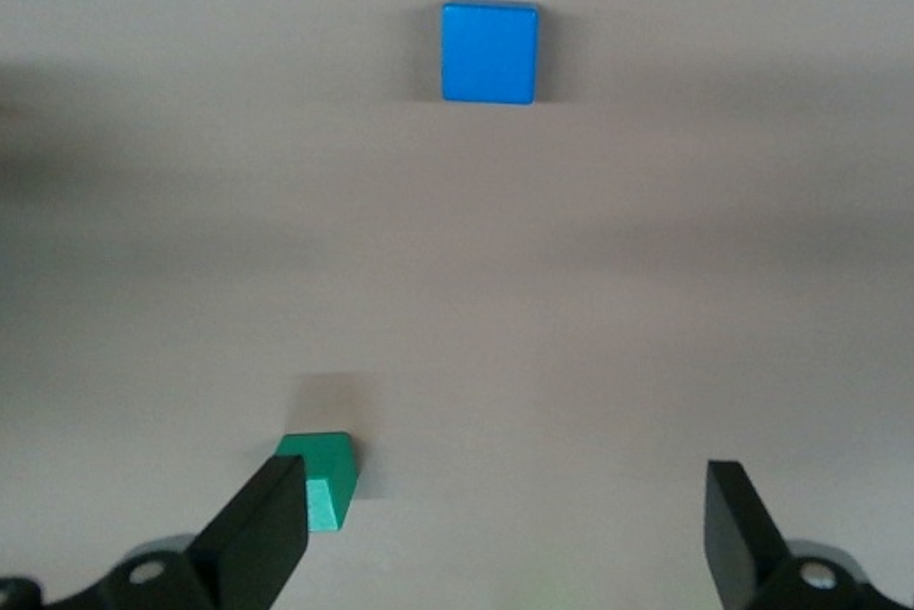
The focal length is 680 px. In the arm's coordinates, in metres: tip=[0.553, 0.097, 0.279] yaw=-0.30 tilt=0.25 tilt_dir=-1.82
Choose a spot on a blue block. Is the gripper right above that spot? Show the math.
Blue block: at (489, 37)
Spot straight below the gripper: (529, 163)
Offset right in the picture ≈ -0.019 m
Offset up in the picture ≈ 0.082 m
Picture right, in the arm's axes = (cos(yaw), sin(yaw)) = (cos(-0.30), sin(-0.30)) = (0.955, -0.296)
Picture up, in the arm's axes = (-sin(yaw), cos(yaw)) = (0.296, 0.955)
Move = offset right × picture right + offset up × picture up = -0.019 × (0.955, -0.296) + 0.082 × (0.296, 0.955) = (0.006, 0.084) m
New position = tip + move = (0.553, 0.097) + (0.006, 0.084) = (0.559, 0.181) m
Distance to move = √(0.006² + 0.084²) = 0.084 m
Lined up (within 0.02 m)? 0.084 ≥ 0.02, so no
